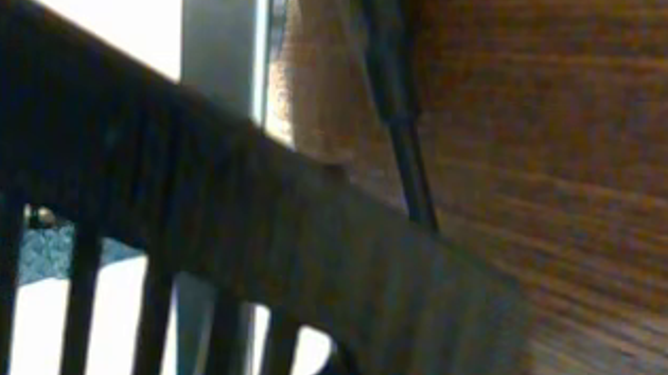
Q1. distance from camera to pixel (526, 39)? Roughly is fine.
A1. 88 mm

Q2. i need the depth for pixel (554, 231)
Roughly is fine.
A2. 91 mm

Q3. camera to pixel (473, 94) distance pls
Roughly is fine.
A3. 96 mm

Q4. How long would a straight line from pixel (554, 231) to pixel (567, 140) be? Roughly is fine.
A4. 12 mm

